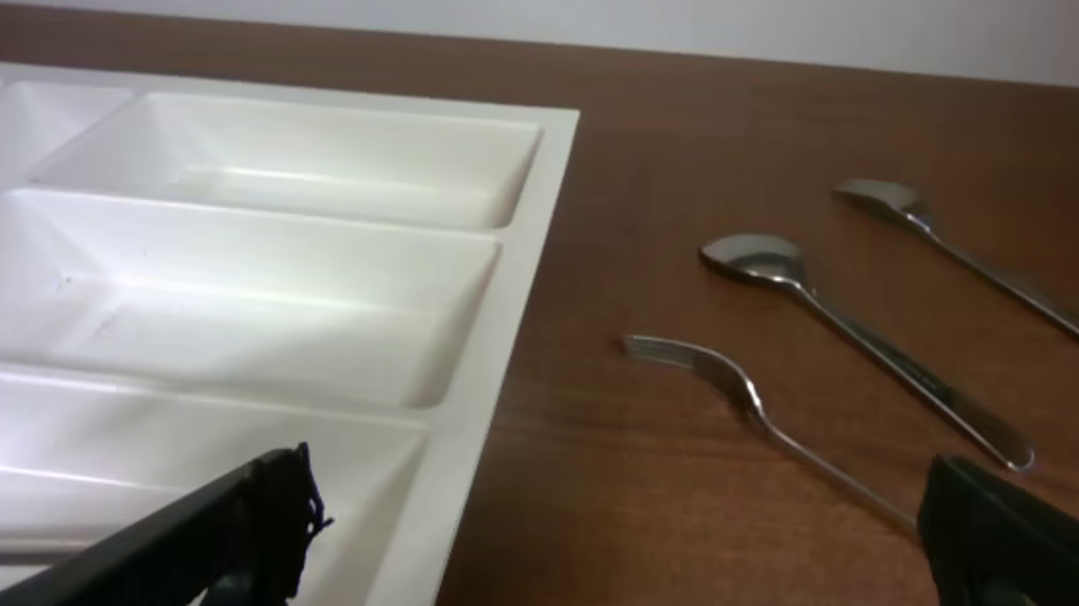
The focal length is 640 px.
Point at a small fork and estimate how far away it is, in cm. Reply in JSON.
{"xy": [717, 369], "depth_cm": 30.3}
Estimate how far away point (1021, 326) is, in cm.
33.4
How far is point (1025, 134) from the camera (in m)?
0.50
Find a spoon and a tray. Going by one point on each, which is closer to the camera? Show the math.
Spoon: pixel (760, 259), depth: about 35.1 cm
Tray: pixel (267, 250), depth: about 31.0 cm
Compare the depths: 31.0 < 35.1
Answer: tray
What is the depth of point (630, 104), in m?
0.51
